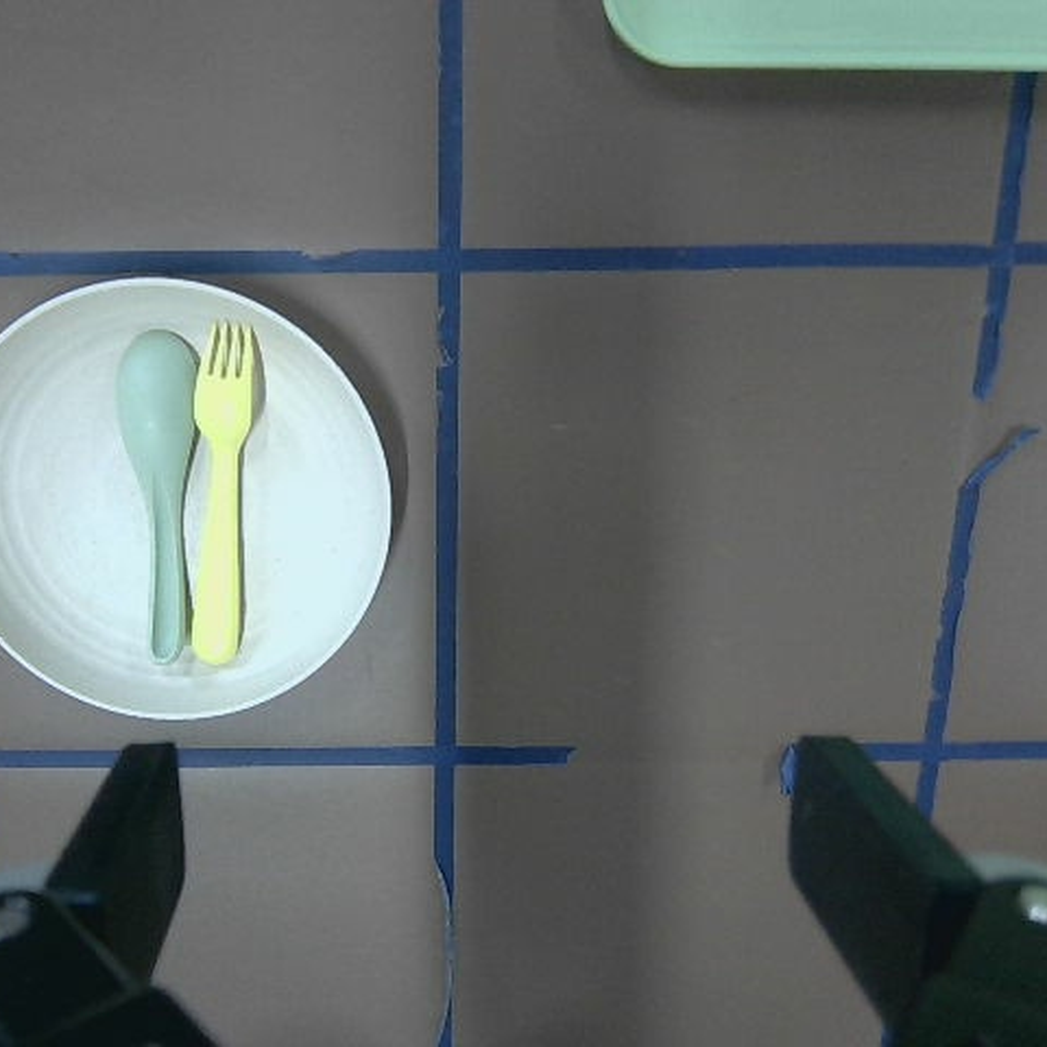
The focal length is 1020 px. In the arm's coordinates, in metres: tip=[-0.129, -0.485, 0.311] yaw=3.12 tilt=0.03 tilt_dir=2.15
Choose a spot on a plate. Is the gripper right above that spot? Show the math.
Plate: pixel (46, 513)
Going straight down, the gripper lands at: (440, 448)
Gap right in the image ≈ -0.181 m
Gap up in the image ≈ -0.026 m
Image right, in the arm's axes = (cos(yaw), sin(yaw)) = (cos(3.12), sin(3.12)) = (-1.000, 0.022)
Image up, in the arm's axes = (-sin(yaw), cos(yaw)) = (-0.022, -1.000)
Move = gap right · image right + gap up · image up = -0.181 · (-1.000, 0.022) + (-0.026) · (-0.022, -1.000) = (0.182, 0.022) m
Target = tip + move = (-0.129, -0.485) + (0.182, 0.022) = (0.053, -0.463) m
Distance to move = √(0.182² + 0.022²) = 0.183 m
Lined up (within 0.02 m)? 0.183 ≥ 0.02, so no
